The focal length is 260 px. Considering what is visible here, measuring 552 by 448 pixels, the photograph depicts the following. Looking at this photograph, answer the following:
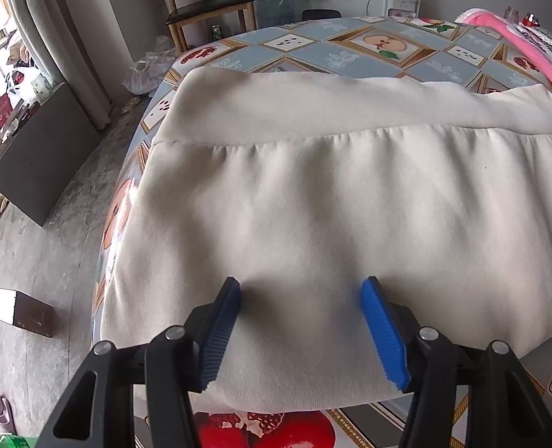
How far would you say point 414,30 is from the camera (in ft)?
1.053

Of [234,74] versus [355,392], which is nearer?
[355,392]

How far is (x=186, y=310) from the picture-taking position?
11.5 centimetres

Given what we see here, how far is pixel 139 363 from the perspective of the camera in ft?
0.223

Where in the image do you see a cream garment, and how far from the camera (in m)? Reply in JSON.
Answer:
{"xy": [339, 207], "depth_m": 0.133}

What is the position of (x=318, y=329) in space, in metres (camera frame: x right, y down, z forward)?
(0.018, 0.045, 0.103)

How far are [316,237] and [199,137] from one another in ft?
0.363

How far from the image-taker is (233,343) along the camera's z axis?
0.341ft

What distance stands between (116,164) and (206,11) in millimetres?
761

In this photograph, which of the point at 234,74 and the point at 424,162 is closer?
the point at 424,162

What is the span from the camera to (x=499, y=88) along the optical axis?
8.51 inches

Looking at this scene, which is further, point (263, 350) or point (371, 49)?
point (371, 49)

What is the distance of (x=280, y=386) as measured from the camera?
3.62 inches

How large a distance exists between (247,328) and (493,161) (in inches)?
6.58

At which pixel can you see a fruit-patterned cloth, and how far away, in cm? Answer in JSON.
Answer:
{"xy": [381, 51], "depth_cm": 27.7}

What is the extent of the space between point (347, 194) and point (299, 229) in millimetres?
34

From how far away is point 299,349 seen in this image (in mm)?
99

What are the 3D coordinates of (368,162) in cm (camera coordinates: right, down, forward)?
(5.2, -3.5, 13.9)

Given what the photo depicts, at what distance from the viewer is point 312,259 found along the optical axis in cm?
11.9
